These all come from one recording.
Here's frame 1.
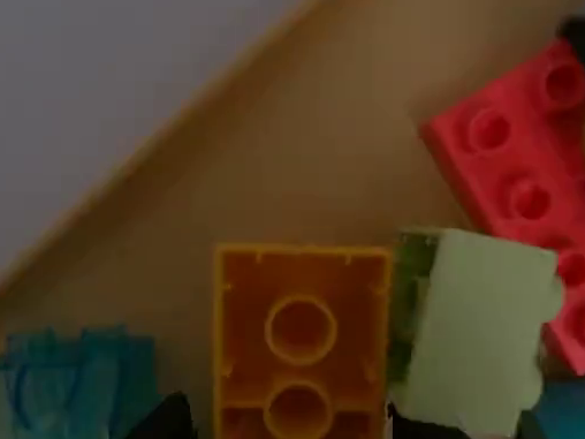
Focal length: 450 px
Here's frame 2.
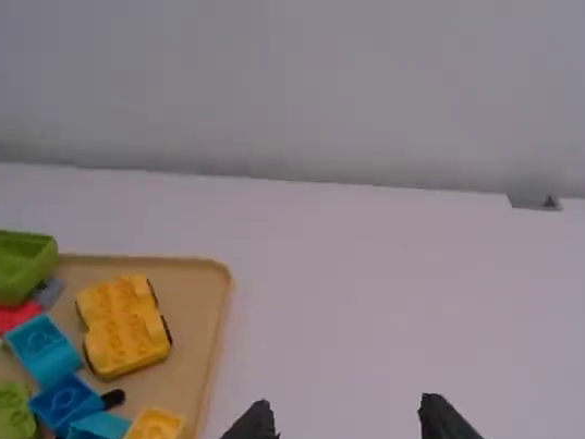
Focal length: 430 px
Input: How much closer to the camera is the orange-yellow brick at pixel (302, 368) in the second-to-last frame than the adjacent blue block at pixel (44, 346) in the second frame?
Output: 244mm
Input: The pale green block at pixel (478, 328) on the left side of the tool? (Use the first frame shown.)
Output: no
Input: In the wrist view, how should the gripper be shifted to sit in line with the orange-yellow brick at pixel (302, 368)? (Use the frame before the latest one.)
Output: 1mm right, then 18mm up
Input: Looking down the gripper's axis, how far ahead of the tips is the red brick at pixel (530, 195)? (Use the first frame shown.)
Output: around 19mm
